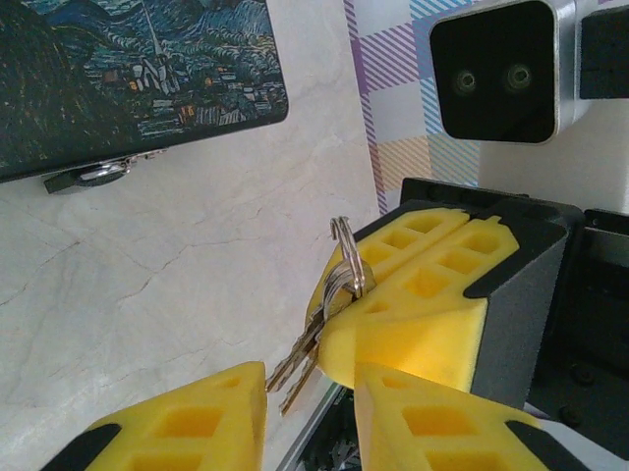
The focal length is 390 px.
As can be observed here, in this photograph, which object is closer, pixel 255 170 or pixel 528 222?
pixel 528 222

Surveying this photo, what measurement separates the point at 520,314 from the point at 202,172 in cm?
26.8

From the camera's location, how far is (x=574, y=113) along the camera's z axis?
11.5cm

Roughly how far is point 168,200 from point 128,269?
59 mm

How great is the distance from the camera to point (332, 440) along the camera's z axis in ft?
1.521

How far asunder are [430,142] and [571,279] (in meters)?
0.566

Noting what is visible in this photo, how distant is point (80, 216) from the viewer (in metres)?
0.228

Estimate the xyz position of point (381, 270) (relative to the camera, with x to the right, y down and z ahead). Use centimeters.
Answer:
(2.0, 0.9, 10.5)

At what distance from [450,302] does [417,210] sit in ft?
0.165

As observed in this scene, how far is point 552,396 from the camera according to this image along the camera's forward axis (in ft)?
0.406

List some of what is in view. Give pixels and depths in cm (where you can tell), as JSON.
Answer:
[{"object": "key ring", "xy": [351, 262]}, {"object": "likely padlock", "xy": [86, 177], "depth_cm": 18.9}, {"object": "keys", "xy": [300, 357], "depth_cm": 9.5}, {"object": "painted board", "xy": [128, 78], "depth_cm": 16.4}]

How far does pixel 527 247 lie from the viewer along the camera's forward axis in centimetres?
10.0

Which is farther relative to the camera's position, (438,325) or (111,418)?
(438,325)

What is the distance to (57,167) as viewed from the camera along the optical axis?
139mm

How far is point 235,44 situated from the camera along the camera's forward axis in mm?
222

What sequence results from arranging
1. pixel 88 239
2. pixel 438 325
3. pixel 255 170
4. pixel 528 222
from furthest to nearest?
1. pixel 255 170
2. pixel 88 239
3. pixel 528 222
4. pixel 438 325

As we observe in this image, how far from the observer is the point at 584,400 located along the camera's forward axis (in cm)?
11.7

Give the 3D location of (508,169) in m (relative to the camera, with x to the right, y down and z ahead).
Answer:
(0.074, -0.025, 0.141)
